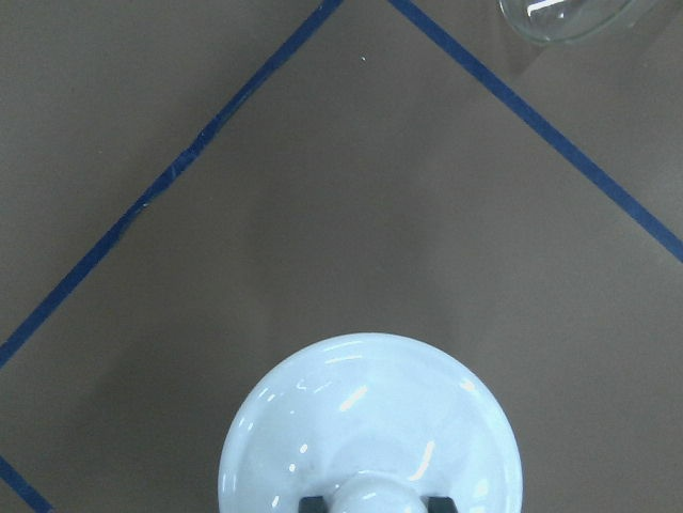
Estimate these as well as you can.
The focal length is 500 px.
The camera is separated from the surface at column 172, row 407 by 0.315 m.
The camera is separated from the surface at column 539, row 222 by 0.310 m.
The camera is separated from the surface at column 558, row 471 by 0.307 m.
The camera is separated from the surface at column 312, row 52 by 0.317 m.
